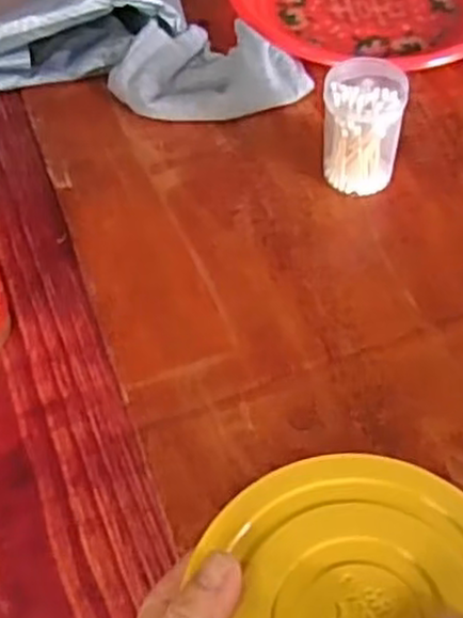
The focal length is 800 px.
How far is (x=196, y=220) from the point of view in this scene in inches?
21.88

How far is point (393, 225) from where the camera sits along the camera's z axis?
0.542 meters

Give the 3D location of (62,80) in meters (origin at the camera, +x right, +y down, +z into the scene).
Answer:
(-0.130, -0.175, 0.645)

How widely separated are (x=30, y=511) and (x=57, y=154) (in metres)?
0.274

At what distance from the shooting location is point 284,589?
30.3cm

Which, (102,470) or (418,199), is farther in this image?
(418,199)

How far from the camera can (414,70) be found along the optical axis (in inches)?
25.03

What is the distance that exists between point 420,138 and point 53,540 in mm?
375

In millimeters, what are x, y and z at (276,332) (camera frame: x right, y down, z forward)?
(28, 15, 497)

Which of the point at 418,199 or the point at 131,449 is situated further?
the point at 418,199

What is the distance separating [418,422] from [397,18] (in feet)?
1.213

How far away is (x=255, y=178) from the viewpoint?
1.892ft

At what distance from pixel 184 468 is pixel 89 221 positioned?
199 millimetres

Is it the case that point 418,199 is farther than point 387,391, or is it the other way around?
point 418,199

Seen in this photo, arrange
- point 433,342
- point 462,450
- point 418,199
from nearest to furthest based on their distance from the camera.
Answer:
1. point 462,450
2. point 433,342
3. point 418,199

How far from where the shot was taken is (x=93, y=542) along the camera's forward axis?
42.8cm

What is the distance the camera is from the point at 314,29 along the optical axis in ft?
2.164

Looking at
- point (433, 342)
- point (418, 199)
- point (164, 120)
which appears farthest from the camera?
point (164, 120)

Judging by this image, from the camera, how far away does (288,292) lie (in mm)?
515

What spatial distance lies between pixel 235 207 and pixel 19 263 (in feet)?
0.487

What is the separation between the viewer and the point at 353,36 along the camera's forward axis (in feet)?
2.135

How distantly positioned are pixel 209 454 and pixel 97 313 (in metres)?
0.124

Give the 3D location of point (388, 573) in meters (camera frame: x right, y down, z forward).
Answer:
(0.061, 0.103, 0.304)
